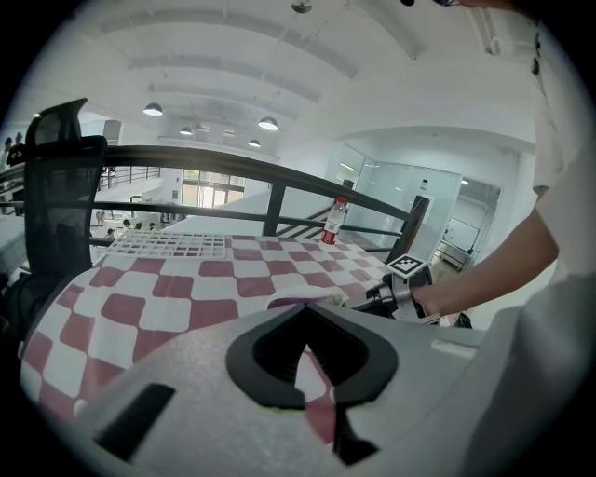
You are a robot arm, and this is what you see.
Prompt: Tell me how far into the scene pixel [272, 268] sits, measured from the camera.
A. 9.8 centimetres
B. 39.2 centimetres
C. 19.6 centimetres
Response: B

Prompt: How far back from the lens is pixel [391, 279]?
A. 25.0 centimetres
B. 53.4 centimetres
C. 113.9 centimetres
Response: A

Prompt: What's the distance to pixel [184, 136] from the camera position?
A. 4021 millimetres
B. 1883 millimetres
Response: A

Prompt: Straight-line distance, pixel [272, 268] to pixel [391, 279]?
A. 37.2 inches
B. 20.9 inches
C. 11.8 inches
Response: C

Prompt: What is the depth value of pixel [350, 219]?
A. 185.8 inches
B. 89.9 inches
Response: A

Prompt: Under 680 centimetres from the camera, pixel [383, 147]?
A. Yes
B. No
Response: A

